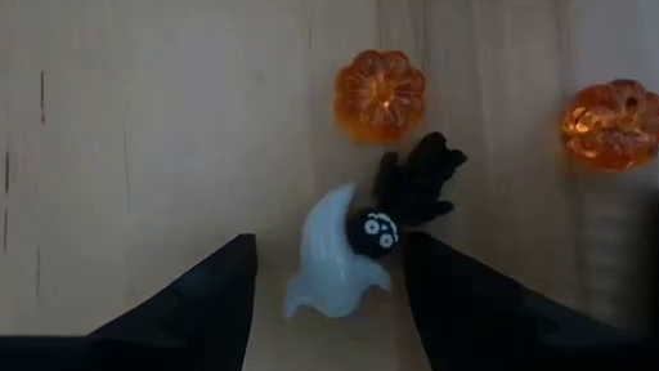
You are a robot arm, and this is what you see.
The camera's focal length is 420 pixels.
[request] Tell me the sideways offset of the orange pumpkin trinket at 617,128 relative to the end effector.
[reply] 2.8 inches to the right
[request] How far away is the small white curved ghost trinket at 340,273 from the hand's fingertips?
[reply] 0.4 inches
